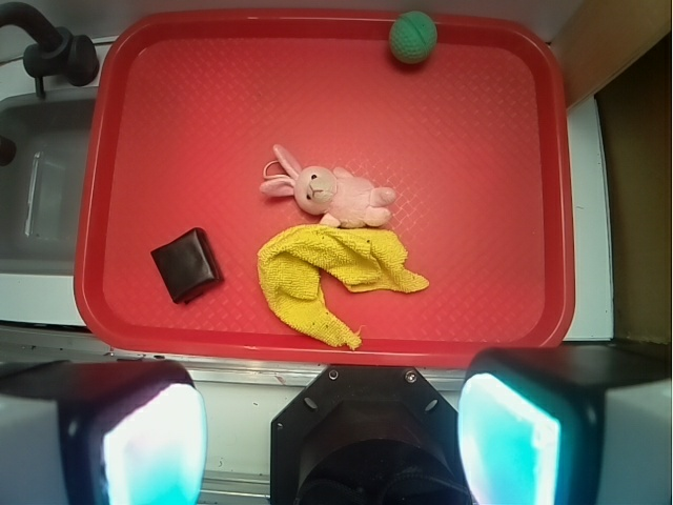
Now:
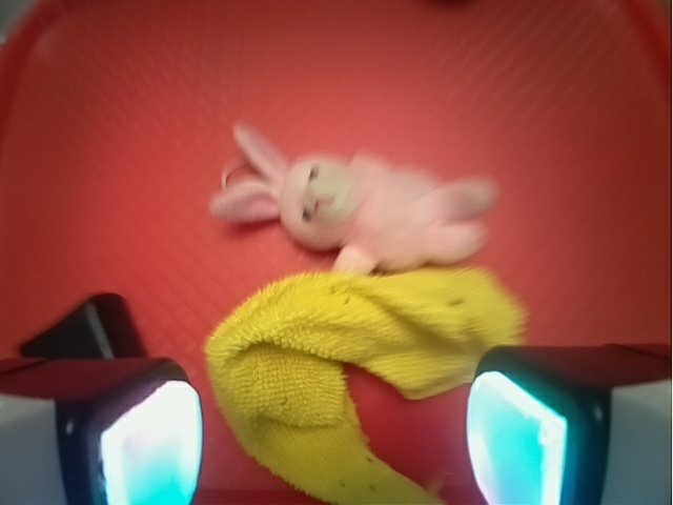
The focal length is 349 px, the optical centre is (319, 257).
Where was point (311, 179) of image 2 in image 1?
[312, 178]
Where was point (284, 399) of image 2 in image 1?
[291, 281]
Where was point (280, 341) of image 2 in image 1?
[292, 251]
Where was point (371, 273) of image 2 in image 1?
[337, 227]
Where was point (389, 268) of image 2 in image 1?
[346, 226]
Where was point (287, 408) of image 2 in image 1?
[292, 286]
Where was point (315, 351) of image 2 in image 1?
[307, 259]
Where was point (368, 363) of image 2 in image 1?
[331, 269]
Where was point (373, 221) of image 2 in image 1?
[340, 202]
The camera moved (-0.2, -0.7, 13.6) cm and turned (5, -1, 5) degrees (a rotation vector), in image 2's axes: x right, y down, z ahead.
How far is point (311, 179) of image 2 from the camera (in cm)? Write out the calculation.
Match in image 1: (312, 178)
Lens distortion: small
With the camera's turn undone = (312, 178) rotated by (-5, 1, -5) degrees = (313, 210)
Shift in y = 210 - 179 = 31 px
Pixels from centre = 210 - 257 = -47 px
Depth = (focal length · move down - pixels from centre · move ahead) / shift = (349 · (-0.7) - (-47) · 13.6) / 31 = (-244.3 - (-639.2)) / 31 = 394.9 / 31 = 12.7 cm
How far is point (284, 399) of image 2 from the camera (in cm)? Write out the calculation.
Match in image 1: (291, 281)
Lens distortion: small
With the camera's turn undone = (291, 281) rotated by (-5, 1, -5) degrees = (300, 314)
Shift in y = 314 - 399 = -85 px
Pixels from centre = 314 - 257 = 57 px
Depth = (focal length · move down - pixels from centre · move ahead) / shift = (349 · (-0.7) - 57 · 13.6) / (-85) = (-244.3 - 775.2) / (-85) = -1019.5 / (-85) = 12.0 cm
